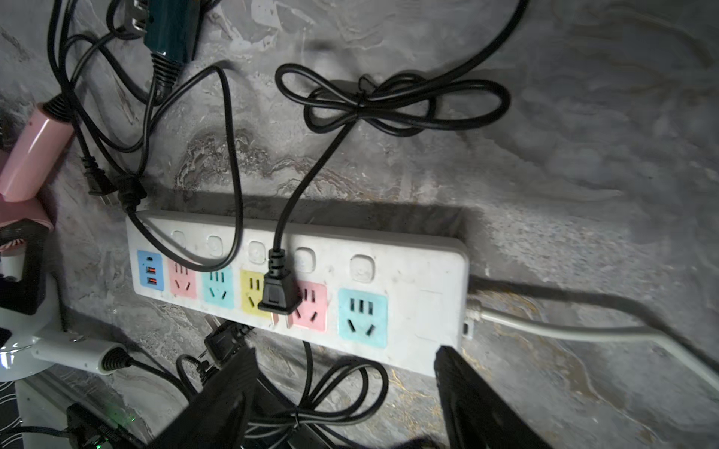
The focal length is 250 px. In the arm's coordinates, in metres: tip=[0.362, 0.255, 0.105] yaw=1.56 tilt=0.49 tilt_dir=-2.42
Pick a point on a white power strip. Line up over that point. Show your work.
White power strip: at (383, 284)
Where the gripper would land: (392, 296)
Gap right in the image ≈ -0.006 m
Gap up in the image ≈ 0.007 m
Image right, in the arm's axes = (cos(yaw), sin(yaw)) = (cos(1.56), sin(1.56)) = (0.011, 1.000)
Image up, in the arm's axes = (-sin(yaw), cos(yaw)) = (-1.000, 0.011)
Move = gap right × image right + gap up × image up = -0.006 × (0.011, 1.000) + 0.007 × (-1.000, 0.011) = (-0.007, -0.006) m
New position = tip + move = (0.362, 0.255) + (-0.007, -0.006) = (0.355, 0.249) m
Distance to move = √((-0.007)² + (-0.006)²) = 0.009 m
Lined up before the move (within 0.02 m)? 0.009 < 0.02, so yes
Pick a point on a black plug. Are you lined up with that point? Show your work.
Black plug: at (101, 186)
Where the gripper would land: (392, 296)
Gap right in the image ≈ -0.319 m
Gap up in the image ≈ 0.063 m
Image right, in the arm's axes = (cos(yaw), sin(yaw)) = (cos(1.56), sin(1.56)) = (0.011, 1.000)
Image up, in the arm's axes = (-sin(yaw), cos(yaw)) = (-1.000, 0.011)
Move = gap right × image right + gap up × image up = -0.319 × (0.011, 1.000) + 0.063 × (-1.000, 0.011) = (-0.067, -0.318) m
New position = tip + move = (0.362, 0.255) + (-0.067, -0.318) = (0.295, -0.063) m
Distance to move = √((-0.067)² + (-0.318)²) = 0.325 m
Lined up (within 0.02 m)? 0.325 ≥ 0.02, so no
